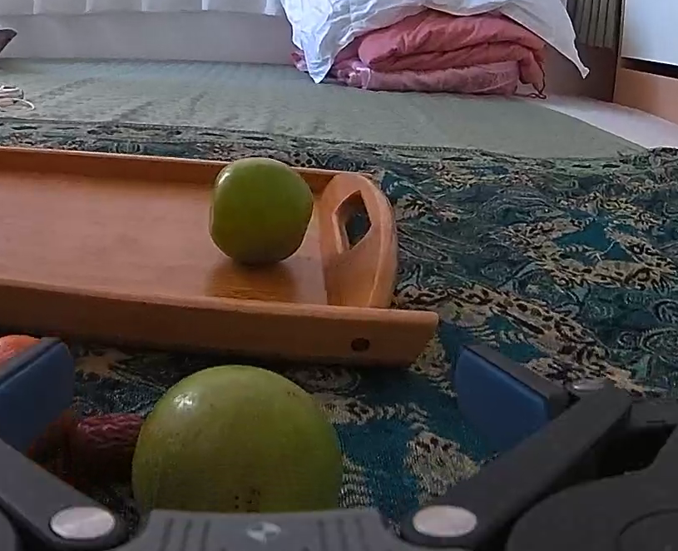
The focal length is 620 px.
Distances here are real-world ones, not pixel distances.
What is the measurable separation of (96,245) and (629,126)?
3.725 ft

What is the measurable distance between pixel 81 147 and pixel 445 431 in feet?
1.595

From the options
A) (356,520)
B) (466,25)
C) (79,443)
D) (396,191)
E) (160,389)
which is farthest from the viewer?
(466,25)

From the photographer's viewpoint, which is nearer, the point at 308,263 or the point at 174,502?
the point at 174,502

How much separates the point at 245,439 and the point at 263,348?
11.1 cm

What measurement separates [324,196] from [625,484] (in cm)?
40.7

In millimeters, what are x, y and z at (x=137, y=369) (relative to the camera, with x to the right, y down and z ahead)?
(-81, 39, 242)

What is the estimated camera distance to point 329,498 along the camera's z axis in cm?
14.9

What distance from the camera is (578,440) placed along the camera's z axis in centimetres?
7.8

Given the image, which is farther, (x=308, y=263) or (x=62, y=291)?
(x=308, y=263)

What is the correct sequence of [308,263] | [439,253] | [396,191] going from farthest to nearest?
[396,191], [439,253], [308,263]

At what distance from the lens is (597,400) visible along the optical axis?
8.8 cm

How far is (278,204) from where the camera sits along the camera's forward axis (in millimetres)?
313

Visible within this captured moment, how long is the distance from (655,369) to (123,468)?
0.781 feet

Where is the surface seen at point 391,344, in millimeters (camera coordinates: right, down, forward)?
(22, 29, 257)

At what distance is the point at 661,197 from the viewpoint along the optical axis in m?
0.574

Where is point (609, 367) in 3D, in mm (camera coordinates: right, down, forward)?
(129, 46, 275)

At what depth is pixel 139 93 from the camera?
3.338 feet

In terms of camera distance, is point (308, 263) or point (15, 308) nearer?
point (15, 308)

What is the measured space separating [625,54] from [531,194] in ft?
4.421

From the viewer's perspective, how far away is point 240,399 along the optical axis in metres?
0.152

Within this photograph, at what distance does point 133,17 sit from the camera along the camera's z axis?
161.0 cm

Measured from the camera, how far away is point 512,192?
525mm
